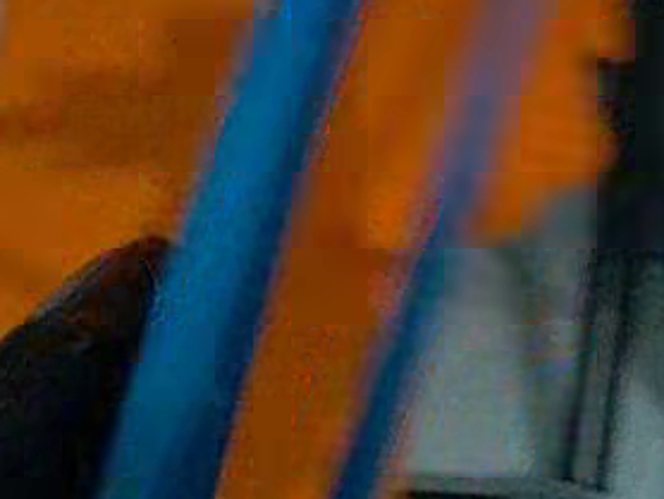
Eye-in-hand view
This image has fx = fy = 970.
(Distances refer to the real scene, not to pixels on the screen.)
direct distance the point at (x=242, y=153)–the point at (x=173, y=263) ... 1.1 centimeters.
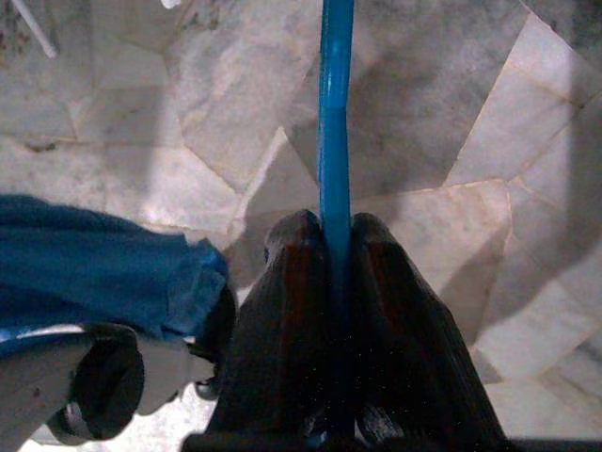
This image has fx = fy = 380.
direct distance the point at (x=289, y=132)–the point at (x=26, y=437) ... 57.3 centimeters.
